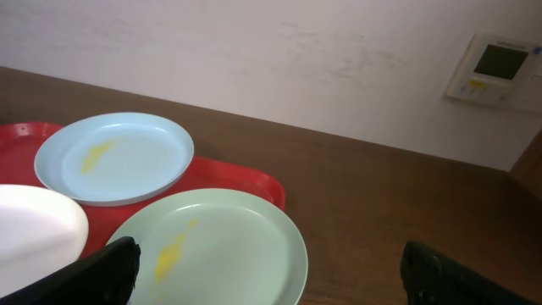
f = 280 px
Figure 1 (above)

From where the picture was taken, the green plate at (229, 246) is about 29 cm away.
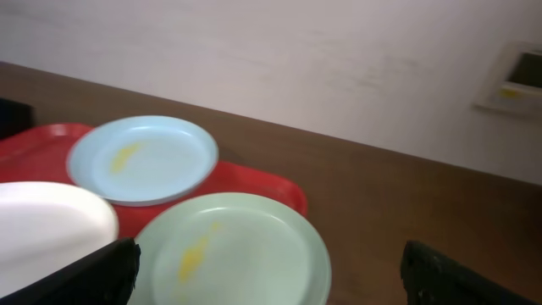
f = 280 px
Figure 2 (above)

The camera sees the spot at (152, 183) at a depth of 36 cm.
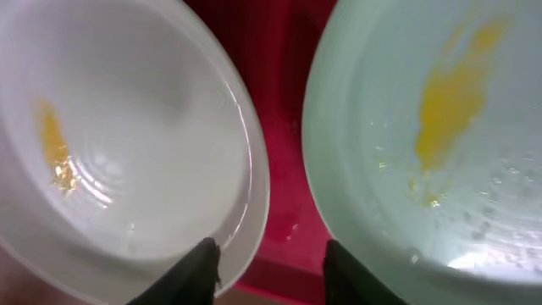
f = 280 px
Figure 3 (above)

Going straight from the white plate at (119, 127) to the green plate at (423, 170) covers 15 cm.
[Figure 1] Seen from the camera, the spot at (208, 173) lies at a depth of 40 cm.
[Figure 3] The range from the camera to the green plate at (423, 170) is 12 cm.
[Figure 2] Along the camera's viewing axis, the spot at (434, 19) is 50 cm out.
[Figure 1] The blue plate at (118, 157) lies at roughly 38 cm from the camera.
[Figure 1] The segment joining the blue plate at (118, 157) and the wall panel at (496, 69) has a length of 71 cm.
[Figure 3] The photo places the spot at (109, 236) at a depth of 19 cm.
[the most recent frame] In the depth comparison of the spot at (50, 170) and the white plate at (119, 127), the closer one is the white plate at (119, 127).
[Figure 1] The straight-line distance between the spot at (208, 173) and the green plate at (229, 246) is 14 cm.
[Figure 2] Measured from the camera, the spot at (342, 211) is 40 cm away.
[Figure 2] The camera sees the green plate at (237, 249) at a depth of 29 cm.
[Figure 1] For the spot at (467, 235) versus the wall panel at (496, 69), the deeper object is the wall panel at (496, 69).
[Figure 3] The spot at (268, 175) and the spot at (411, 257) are 9 cm apart.
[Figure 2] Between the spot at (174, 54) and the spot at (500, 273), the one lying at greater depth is the spot at (174, 54).
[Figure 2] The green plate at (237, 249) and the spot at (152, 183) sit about 15 cm from each other.
